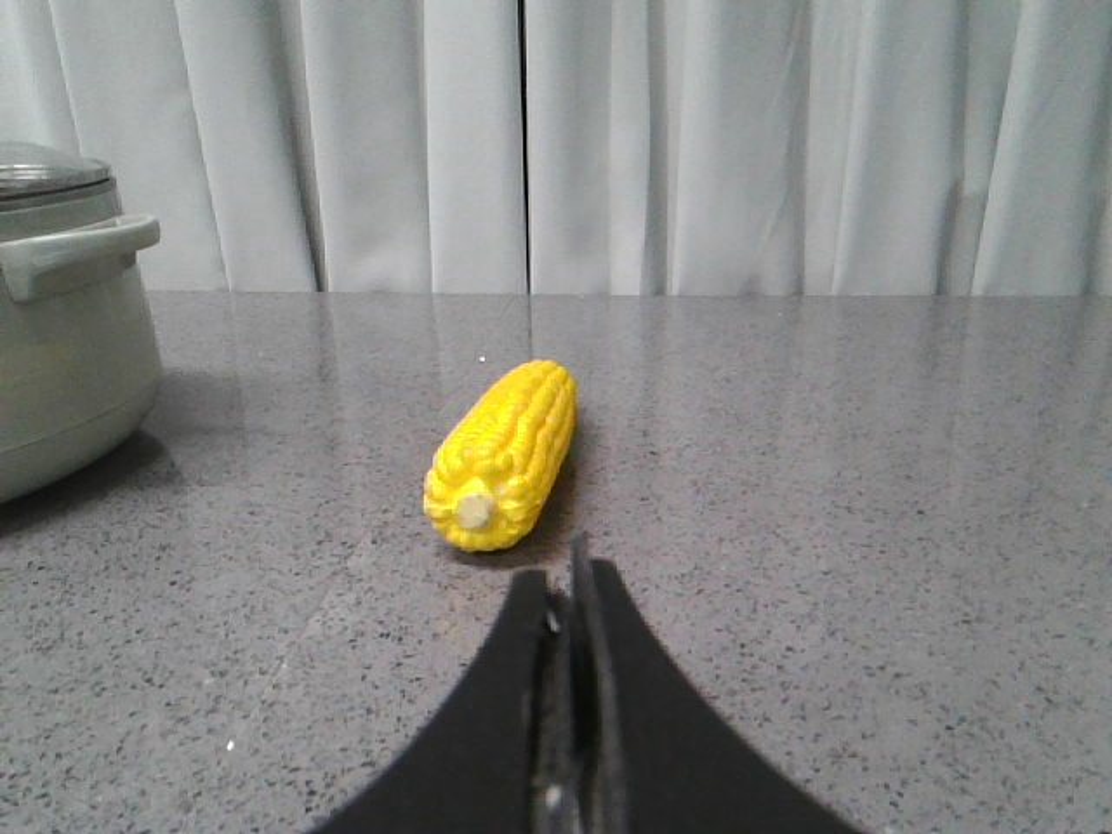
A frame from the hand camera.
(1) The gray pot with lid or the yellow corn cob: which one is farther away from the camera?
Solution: gray pot with lid
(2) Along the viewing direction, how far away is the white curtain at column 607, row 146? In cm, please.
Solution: 73.4
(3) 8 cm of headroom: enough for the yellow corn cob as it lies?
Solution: yes
